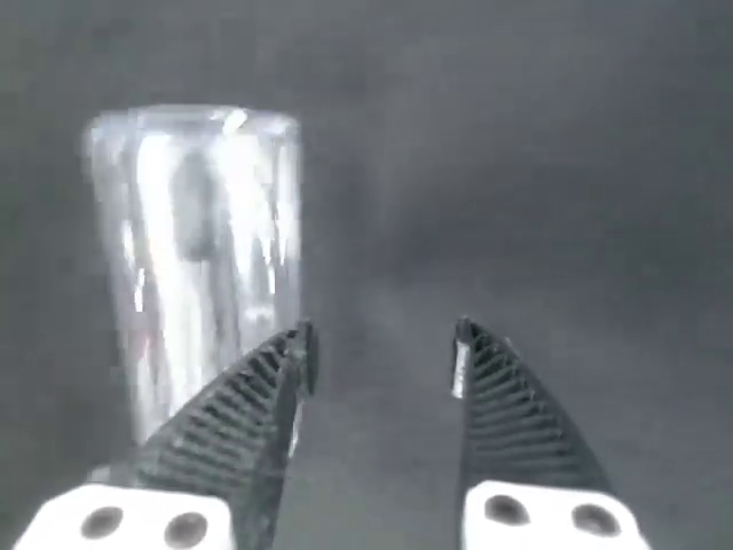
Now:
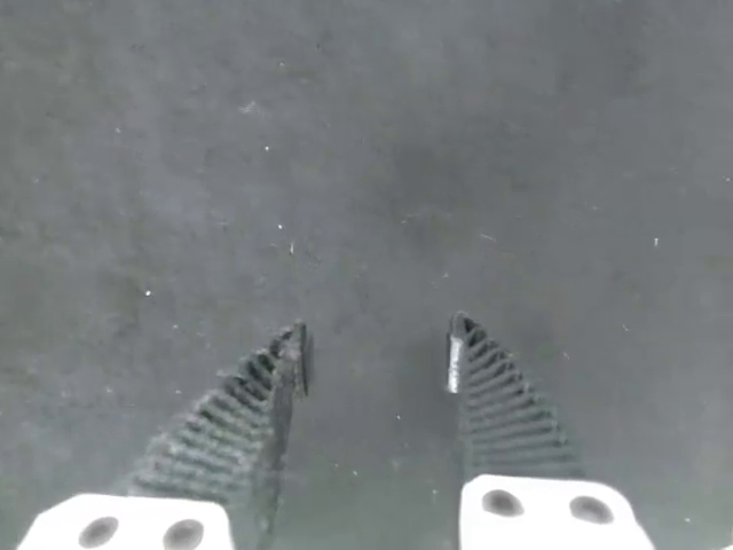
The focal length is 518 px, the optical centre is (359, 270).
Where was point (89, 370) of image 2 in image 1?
hidden
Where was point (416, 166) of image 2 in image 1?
out of view
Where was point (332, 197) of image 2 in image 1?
out of view
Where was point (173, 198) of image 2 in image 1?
[652, 426]
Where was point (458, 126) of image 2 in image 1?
out of view
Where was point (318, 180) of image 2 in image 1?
out of view
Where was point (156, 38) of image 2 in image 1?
out of view
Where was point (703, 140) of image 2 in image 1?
out of view
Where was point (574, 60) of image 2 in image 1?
out of view
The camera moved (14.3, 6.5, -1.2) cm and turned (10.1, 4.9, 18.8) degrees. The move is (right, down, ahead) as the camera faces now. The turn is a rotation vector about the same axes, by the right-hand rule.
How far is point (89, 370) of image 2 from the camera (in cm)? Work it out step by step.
Match in image 1: hidden, so can't triangulate
Depth ≈ 16.9 cm
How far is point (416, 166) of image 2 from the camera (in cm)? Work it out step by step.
Match in image 1: out of view, so can't triangulate
Depth ≈ 16.8 cm
